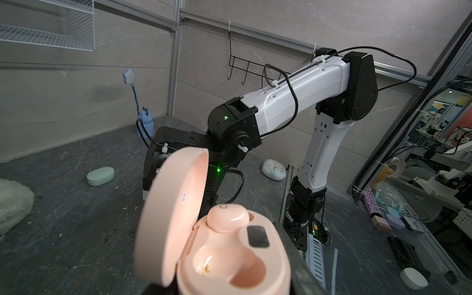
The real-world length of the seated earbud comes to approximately 21mm.
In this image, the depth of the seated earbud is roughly 79mm.
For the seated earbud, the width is 13mm.
